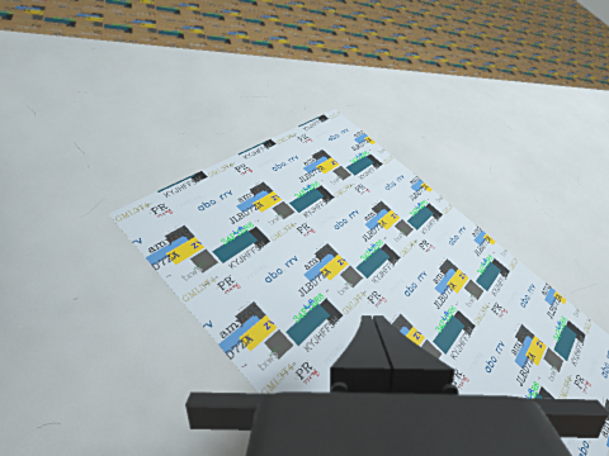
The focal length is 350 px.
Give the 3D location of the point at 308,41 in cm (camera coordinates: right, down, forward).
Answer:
(2.7, -103.0, 192.8)

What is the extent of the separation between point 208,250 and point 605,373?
0.898 feet

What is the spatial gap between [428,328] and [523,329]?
0.073 meters

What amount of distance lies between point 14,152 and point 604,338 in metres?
0.412

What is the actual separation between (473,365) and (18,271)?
0.836 ft

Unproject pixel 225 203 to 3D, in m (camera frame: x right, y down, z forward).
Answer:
(-0.052, -0.016, 0.233)

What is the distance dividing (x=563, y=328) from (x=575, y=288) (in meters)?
0.046

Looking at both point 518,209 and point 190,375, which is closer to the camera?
point 190,375

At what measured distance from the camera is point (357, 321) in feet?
0.681

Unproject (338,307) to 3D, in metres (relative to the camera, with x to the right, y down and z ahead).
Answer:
(0.020, 0.048, 0.210)

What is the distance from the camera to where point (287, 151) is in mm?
275

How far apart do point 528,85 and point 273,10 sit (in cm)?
194.7

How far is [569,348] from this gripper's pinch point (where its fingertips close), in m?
0.170

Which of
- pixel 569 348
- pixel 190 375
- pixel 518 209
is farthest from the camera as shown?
pixel 518 209

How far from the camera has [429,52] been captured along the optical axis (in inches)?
87.99

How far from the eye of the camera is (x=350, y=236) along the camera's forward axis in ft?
0.796

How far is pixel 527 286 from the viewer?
0.256 m

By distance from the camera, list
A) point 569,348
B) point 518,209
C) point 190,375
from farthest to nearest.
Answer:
point 518,209
point 569,348
point 190,375

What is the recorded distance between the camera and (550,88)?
0.477m

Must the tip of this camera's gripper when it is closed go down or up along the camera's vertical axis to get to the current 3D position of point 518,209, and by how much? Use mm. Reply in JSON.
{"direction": "up", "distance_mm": 59}

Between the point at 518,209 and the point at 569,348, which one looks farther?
the point at 518,209

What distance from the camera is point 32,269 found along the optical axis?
0.181 metres

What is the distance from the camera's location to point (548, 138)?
0.394 m

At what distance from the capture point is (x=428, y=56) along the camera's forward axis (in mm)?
2199

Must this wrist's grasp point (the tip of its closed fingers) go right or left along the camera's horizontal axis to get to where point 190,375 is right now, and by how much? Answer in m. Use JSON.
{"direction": "left", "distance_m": 0.086}
